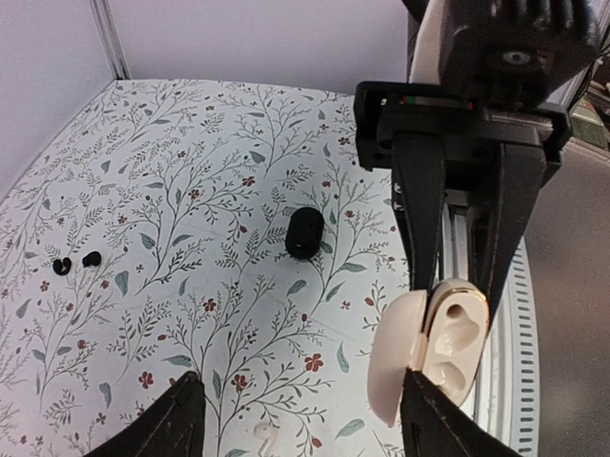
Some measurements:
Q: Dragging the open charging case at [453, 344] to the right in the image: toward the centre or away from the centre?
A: Away from the centre.
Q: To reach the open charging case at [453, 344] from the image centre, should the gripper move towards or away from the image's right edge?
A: Towards.
